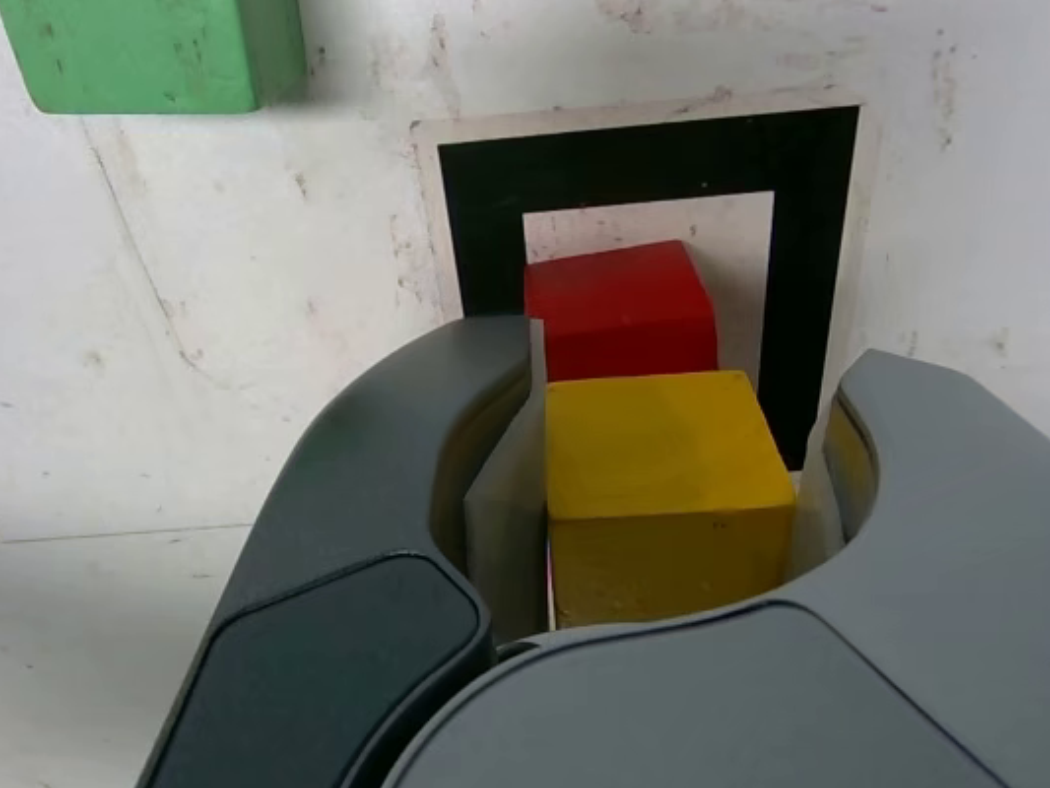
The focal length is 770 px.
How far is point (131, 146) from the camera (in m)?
0.18
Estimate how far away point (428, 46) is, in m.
0.17
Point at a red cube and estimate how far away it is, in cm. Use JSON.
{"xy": [617, 310], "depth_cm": 17.1}
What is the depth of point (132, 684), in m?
0.29
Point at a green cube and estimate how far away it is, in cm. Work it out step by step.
Pixel: (138, 26)
Opposite edges: (6, 31), (302, 31)
Size in the image = 302 − 6 = 296 px
Real size ≈ 5.3 cm
Distance = focal length × real size / size in the image = 770 × 5.3 / 296 = 13.8 cm
